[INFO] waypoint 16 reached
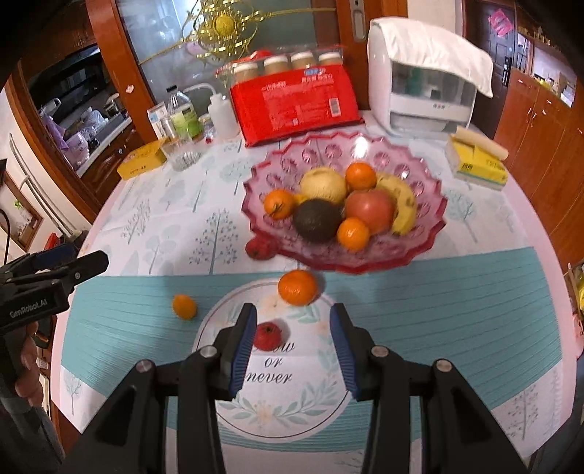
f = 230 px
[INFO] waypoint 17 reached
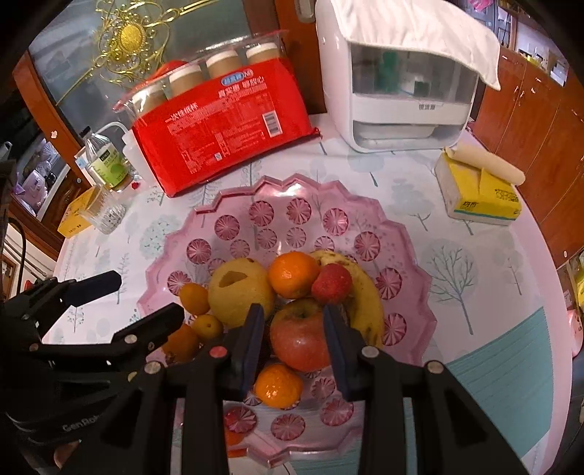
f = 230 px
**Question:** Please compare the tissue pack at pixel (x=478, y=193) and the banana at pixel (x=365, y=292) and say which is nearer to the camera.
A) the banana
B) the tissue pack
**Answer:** A)

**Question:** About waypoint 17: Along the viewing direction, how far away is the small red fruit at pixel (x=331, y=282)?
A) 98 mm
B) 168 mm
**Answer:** B)

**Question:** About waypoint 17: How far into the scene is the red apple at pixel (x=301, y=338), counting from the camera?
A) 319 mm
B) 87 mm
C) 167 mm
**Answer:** C)

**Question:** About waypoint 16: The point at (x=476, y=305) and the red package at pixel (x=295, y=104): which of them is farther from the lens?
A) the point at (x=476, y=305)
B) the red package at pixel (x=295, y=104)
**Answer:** B)

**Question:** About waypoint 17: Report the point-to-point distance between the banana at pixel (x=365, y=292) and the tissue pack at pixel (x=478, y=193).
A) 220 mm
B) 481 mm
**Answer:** A)

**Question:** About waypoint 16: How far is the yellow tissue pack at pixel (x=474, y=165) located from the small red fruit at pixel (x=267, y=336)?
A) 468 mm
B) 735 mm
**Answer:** A)

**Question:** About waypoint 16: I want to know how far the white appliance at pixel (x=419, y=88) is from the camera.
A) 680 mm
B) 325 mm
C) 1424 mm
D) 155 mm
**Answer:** B)

